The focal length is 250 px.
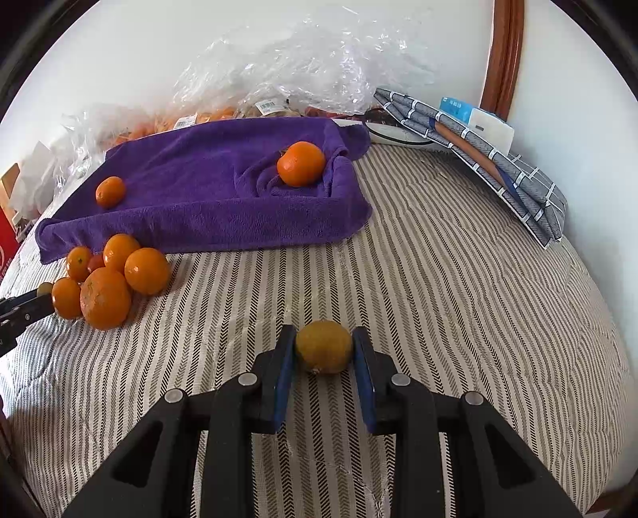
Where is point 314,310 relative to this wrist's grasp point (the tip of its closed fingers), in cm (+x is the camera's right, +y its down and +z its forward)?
(-0.6, -1.4, 1.0)

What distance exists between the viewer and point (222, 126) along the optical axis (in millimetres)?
267

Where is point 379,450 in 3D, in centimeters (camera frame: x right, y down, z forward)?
(2.6, 8.2, 8.9)

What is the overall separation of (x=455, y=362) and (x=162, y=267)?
188mm

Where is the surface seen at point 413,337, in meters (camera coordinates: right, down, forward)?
(0.052, 0.038, 0.131)

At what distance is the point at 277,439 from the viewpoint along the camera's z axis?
91 millimetres

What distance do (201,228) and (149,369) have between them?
0.097m

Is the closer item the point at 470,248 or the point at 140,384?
the point at 140,384

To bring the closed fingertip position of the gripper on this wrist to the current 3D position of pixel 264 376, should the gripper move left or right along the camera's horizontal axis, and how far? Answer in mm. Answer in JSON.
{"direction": "left", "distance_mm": 22}

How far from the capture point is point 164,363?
0.110m

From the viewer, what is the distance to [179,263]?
157 mm

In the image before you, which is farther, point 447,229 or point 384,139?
point 384,139

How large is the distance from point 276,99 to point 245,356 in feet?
1.262

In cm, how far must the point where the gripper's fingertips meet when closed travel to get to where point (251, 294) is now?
5.2

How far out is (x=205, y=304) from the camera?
13.6 centimetres

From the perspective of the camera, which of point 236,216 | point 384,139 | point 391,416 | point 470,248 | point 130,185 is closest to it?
point 391,416

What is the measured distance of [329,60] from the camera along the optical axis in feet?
0.906

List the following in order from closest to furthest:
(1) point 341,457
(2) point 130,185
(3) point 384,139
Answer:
(1) point 341,457 < (2) point 130,185 < (3) point 384,139

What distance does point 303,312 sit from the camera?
5.43 inches

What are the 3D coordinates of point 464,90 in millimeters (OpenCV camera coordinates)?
(323, -415, 377)

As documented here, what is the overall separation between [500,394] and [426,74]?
34.0 centimetres

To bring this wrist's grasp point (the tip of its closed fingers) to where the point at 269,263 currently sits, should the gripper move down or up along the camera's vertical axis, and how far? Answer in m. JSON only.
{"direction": "up", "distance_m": 0.042}

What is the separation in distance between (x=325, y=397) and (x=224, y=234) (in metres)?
0.118

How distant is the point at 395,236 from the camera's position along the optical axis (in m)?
0.184

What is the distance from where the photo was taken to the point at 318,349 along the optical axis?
0.333ft

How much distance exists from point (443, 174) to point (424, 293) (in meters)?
0.210

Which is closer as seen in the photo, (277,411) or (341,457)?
(277,411)
